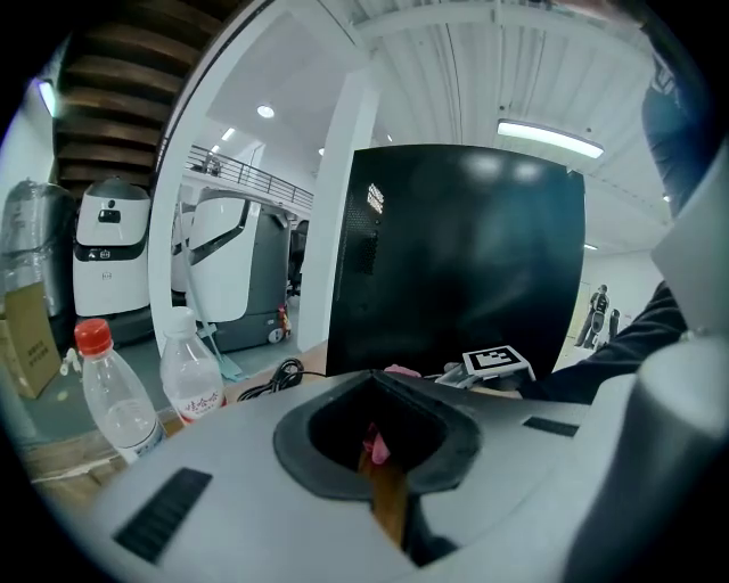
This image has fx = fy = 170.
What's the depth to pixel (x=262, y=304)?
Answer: 113.4cm
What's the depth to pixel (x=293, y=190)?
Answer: 625.6cm
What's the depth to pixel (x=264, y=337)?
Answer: 118.0cm
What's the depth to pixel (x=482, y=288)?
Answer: 21.2cm
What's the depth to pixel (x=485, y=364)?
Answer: 15.5cm
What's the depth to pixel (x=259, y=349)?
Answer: 113.2cm
